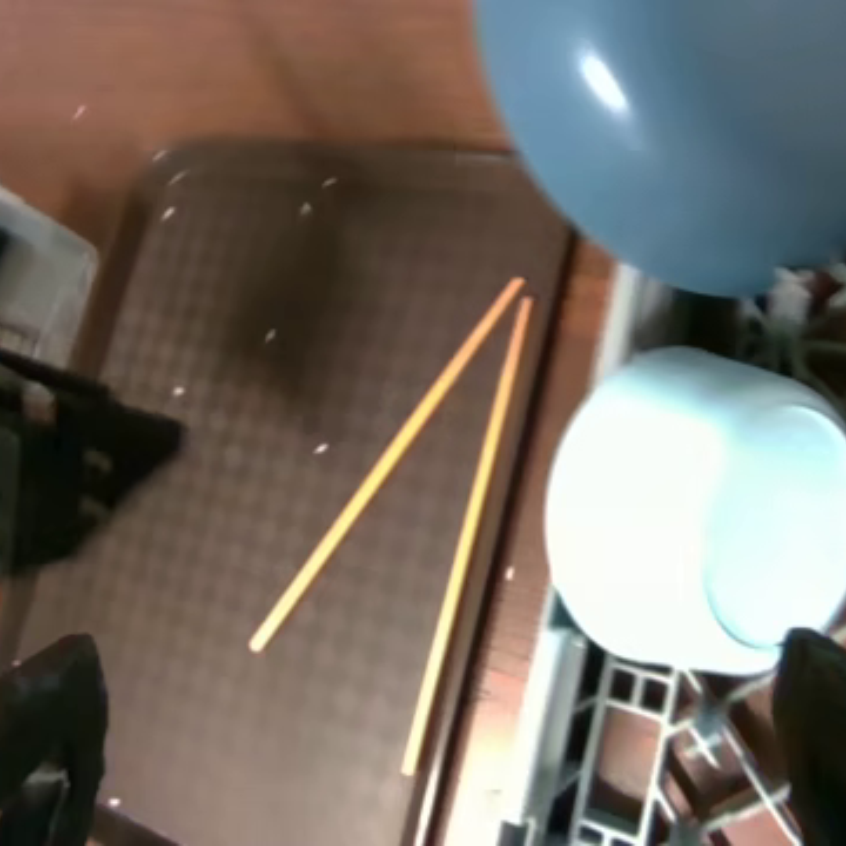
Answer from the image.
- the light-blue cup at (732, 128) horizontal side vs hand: right
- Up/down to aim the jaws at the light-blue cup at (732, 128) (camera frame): up
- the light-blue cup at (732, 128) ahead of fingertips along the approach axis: 7.2 inches
